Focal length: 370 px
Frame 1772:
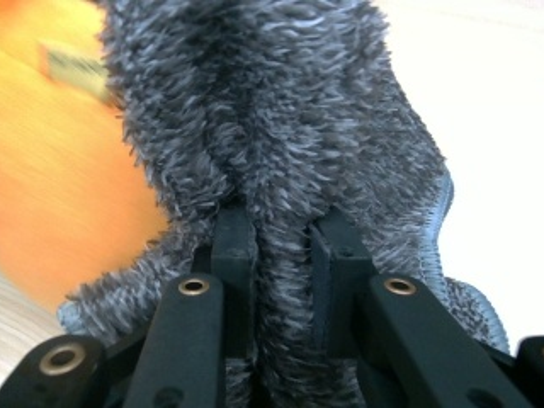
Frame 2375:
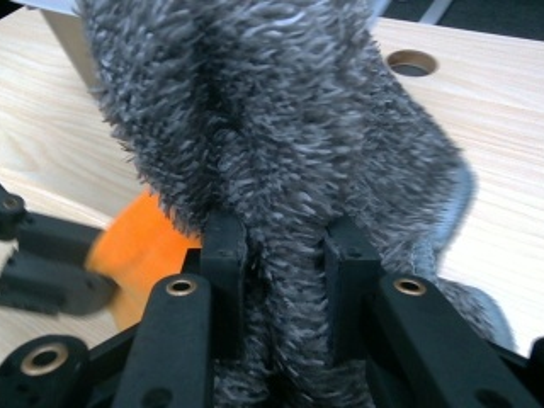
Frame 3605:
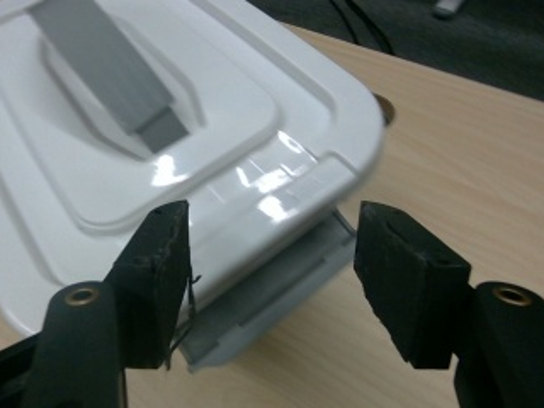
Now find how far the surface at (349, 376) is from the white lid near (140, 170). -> 17.3 cm
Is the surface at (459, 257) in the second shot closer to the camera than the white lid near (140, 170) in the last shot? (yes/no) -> no
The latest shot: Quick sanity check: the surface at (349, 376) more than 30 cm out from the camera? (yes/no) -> no
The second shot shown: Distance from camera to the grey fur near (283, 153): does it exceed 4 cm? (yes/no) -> yes
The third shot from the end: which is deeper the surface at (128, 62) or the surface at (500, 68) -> the surface at (500, 68)
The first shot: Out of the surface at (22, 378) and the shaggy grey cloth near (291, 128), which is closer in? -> the surface at (22, 378)
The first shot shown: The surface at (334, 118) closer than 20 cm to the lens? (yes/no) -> yes
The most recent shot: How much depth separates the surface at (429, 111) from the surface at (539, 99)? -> 91.0 cm
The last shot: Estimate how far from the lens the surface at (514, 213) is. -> 28.7 cm
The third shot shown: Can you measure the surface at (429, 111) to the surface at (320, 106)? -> 21.3 cm
